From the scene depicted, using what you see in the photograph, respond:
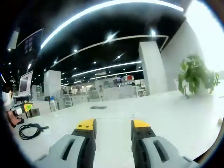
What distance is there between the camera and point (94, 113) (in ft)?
1.531

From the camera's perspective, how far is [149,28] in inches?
74.37

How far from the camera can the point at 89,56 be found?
3.680 m

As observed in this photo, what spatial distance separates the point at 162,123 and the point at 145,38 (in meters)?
3.333

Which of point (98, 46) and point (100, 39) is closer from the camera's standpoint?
point (100, 39)

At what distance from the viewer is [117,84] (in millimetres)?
5042

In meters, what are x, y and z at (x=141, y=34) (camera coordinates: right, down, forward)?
(0.962, -1.915, 2.261)

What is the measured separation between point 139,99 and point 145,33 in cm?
265.3

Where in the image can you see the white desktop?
(175,112)

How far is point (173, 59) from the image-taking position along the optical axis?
231.3 cm

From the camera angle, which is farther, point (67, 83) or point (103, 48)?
point (67, 83)

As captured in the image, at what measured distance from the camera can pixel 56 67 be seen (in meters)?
3.696

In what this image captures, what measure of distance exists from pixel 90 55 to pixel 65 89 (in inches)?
117.82

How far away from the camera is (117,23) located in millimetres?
1762

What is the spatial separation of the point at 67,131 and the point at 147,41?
3.329m

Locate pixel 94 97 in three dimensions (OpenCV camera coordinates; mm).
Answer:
(-720, 452, 2427)

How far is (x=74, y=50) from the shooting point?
2793 millimetres

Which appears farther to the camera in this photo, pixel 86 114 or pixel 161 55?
pixel 161 55
